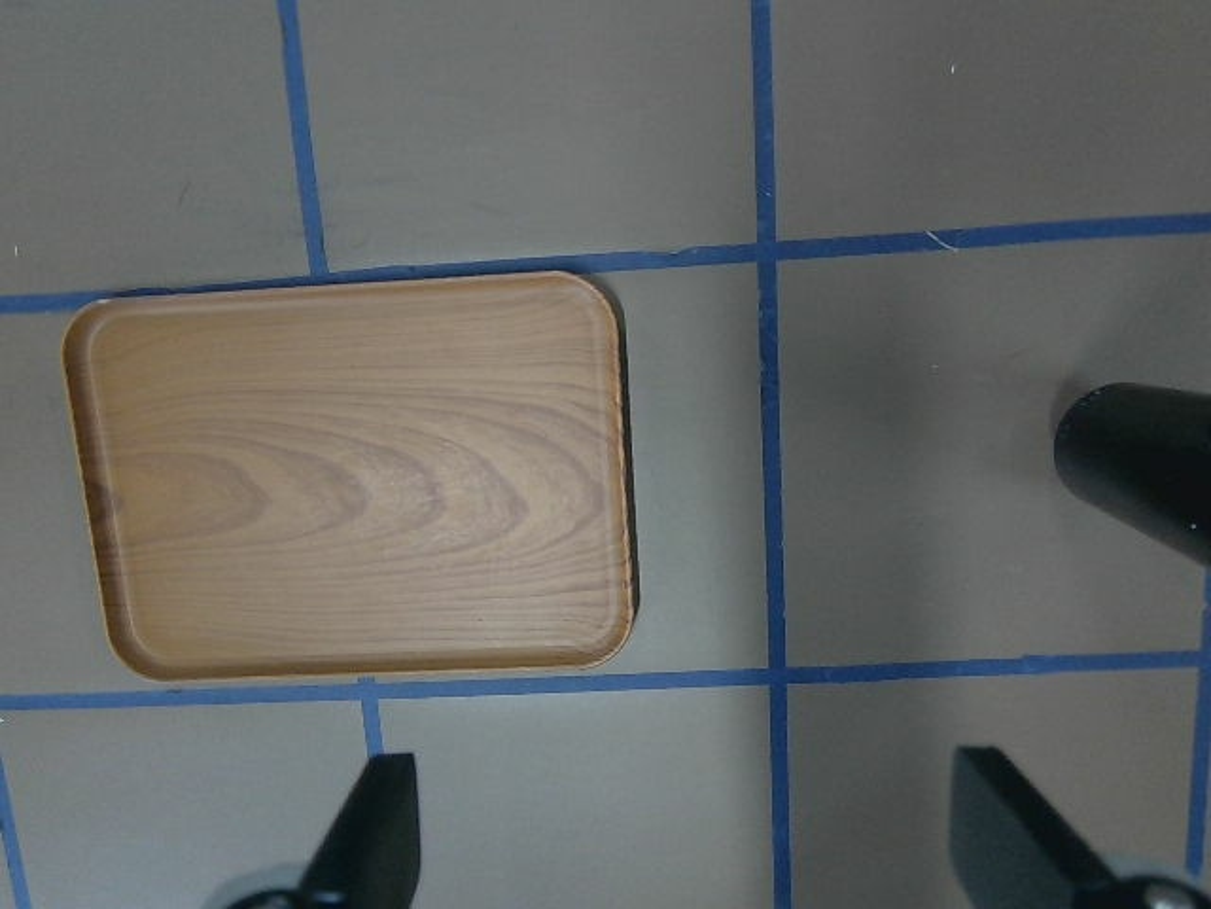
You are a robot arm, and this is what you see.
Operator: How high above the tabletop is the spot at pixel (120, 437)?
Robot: ~0.0 centimetres
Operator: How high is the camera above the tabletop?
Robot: ~48.3 centimetres
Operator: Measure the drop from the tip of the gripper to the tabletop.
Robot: ~33.5 centimetres
